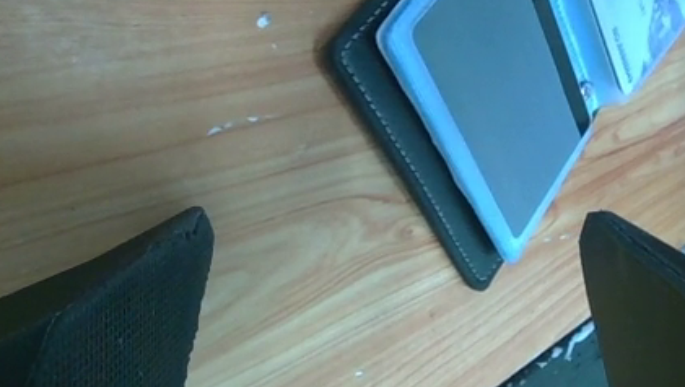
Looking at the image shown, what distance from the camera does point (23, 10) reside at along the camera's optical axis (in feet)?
0.402

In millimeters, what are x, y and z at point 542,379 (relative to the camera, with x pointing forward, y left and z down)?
(273, -78, 72)

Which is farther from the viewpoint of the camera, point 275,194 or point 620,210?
point 620,210

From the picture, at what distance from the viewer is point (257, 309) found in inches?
6.78

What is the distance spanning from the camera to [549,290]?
0.260 metres

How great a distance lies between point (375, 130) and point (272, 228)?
35mm

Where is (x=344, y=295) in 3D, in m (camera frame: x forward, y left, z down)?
(0.191, -0.001, 0.027)

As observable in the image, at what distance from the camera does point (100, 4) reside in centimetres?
13.0

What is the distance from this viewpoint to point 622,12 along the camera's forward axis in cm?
22.2

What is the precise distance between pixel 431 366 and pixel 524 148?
74 mm

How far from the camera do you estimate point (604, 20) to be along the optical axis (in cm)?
21.8

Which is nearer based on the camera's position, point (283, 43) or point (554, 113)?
point (283, 43)

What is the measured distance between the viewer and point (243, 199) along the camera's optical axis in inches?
6.38

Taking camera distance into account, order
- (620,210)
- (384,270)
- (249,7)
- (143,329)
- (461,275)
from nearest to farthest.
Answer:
(143,329)
(249,7)
(384,270)
(461,275)
(620,210)

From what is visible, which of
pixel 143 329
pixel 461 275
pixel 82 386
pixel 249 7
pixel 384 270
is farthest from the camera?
pixel 461 275

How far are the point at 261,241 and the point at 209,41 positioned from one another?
1.92 inches

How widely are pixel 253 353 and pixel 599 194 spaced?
6.27 inches

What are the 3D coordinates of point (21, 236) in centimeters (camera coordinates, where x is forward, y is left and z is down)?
(13.3, 5.8, 0.8)

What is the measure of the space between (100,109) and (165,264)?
3.3 centimetres

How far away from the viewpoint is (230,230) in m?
0.162

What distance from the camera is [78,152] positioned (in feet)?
0.443

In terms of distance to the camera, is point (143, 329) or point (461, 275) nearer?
point (143, 329)
